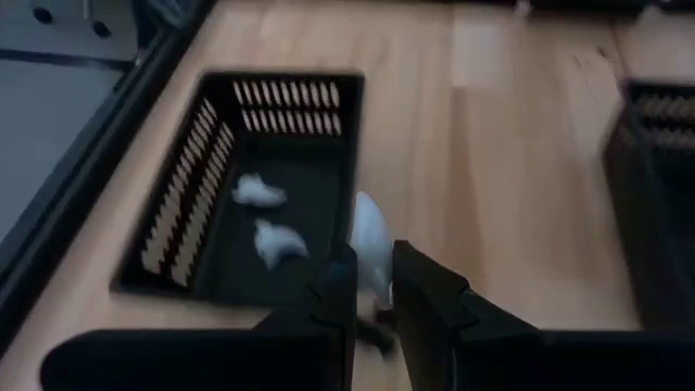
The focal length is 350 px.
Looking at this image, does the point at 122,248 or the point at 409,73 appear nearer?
the point at 122,248

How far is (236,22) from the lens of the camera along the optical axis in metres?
0.349

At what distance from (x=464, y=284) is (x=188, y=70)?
0.327m

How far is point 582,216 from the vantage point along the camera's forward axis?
22.3 centimetres

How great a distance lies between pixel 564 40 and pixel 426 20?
4.82 inches

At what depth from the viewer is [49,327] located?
0.212m

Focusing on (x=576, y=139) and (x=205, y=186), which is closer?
(x=205, y=186)

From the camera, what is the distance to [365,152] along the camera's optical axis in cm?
26.0

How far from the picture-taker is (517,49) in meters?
0.304

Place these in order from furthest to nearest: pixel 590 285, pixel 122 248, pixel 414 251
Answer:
1. pixel 122 248
2. pixel 590 285
3. pixel 414 251

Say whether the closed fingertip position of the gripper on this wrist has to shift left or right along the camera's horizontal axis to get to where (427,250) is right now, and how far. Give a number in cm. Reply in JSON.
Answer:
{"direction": "right", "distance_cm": 3.8}

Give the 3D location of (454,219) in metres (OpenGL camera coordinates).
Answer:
(0.068, -0.014, -0.229)

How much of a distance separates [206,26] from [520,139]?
0.311m

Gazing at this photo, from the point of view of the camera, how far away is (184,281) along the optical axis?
20.6 centimetres

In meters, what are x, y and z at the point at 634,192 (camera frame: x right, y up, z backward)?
(0.165, 0.003, -0.202)

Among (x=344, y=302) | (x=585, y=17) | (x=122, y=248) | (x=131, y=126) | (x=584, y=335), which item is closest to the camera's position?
(x=584, y=335)

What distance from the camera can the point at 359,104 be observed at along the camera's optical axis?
0.213 metres

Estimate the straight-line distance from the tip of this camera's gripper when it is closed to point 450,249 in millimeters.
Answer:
122

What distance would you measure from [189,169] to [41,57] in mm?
1977

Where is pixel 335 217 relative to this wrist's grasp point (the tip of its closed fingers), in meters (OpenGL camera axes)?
(-0.020, 0.007, -0.121)

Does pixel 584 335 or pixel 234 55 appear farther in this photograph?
pixel 234 55

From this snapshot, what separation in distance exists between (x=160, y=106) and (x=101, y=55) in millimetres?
1612

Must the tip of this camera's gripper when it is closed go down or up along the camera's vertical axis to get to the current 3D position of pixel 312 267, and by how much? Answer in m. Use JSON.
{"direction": "down", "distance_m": 0.023}

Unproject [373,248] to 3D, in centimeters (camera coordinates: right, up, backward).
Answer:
(0.7, -1.4, -10.1)

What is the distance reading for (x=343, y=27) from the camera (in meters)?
0.333

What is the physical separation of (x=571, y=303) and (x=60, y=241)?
32.2cm

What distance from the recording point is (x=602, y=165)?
241 mm
